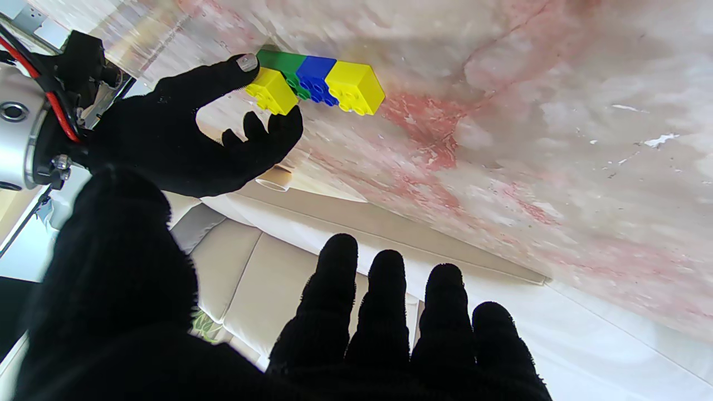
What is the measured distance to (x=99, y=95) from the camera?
0.788 ft

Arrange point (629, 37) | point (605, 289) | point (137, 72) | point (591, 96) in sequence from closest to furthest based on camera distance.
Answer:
point (629, 37) → point (591, 96) → point (605, 289) → point (137, 72)

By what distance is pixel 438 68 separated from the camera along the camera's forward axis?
0.183 m

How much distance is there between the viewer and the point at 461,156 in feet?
0.873

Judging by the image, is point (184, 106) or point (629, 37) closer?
point (629, 37)

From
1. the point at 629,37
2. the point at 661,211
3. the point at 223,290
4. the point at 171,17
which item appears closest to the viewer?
the point at 629,37

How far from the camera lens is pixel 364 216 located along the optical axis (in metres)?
0.643

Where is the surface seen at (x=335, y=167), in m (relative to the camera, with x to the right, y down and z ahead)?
(-0.041, -0.062, 0.505)

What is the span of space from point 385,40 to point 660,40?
127 mm

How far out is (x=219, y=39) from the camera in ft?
0.954

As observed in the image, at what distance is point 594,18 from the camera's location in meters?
0.116

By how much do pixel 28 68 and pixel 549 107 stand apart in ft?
1.019

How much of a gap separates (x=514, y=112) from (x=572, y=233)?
0.572 feet

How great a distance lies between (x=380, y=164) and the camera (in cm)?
38.3

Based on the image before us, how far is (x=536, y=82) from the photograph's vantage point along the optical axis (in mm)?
156

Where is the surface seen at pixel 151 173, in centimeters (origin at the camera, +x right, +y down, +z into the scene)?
(-16.0, -2.4, 23.1)

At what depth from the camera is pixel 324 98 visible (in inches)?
9.77

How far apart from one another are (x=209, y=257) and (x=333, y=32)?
0.720m

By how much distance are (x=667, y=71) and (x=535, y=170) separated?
11.5 centimetres

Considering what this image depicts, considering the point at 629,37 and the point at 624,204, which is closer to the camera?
the point at 629,37

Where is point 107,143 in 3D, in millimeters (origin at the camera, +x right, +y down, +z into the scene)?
(-182, -44, 216)

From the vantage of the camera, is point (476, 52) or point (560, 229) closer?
point (476, 52)

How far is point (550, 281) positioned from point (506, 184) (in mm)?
295
